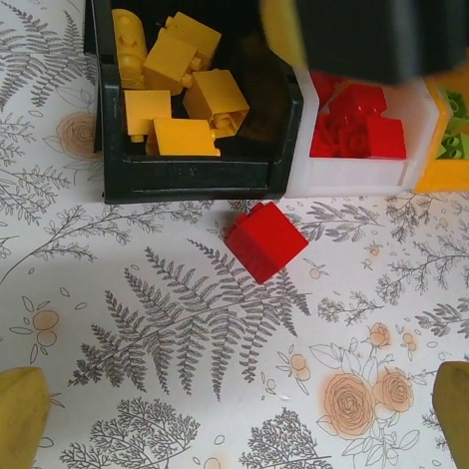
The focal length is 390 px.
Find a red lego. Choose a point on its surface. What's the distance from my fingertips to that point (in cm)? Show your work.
Where the fingertips would meet: pixel (240, 382), depth ≈ 9.4 cm
Red lego: pixel (263, 238), depth ≈ 24.6 cm
Ahead = object depth - fingertip depth = 24.6 - 9.4 = 15.2 cm
Right of the fingertips ≈ 1.8 cm
Down from the fingertips ≈ -3.5 cm
Total distance = √(ahead² + right² + down²) = √(15.2² + 1.8² + (-3.5)²) = 15.7 cm
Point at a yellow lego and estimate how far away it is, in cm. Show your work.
Location: (215, 100)
Edges: (192, 81), (243, 120)
Size in pixels = √((243 - 192)² + (120 - 81)²) = 64 px
True size ≈ 4.6 cm
Distance = focal length × true size / size in pixels = 390 × 4.6 / 64 = 28.0 cm
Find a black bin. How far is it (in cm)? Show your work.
Location: (252, 167)
Edges: (98, 102), (300, 95)
Size in pixels = √((300 - 98)² + (102 - 95)²) = 202 px
True size ≈ 11.9 cm
Distance = focal length × true size / size in pixels = 390 × 11.9 / 202 = 23.0 cm
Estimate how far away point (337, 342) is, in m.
0.270
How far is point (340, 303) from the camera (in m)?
0.284
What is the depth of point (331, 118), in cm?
32.2
